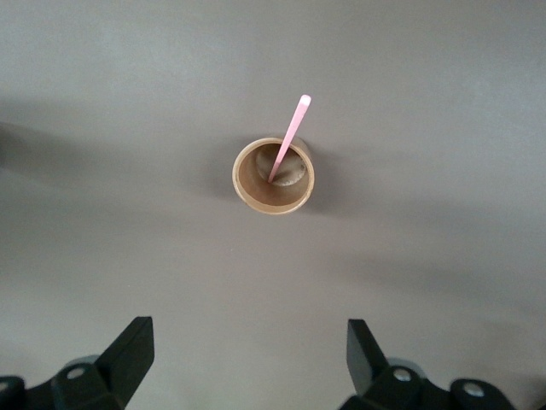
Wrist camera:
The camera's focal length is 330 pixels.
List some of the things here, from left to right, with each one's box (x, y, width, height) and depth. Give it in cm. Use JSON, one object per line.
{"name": "wooden cup", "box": [232, 136, 83, 78], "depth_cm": 44.9}
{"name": "pink stick", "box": [268, 95, 43, 88], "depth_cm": 24.0}

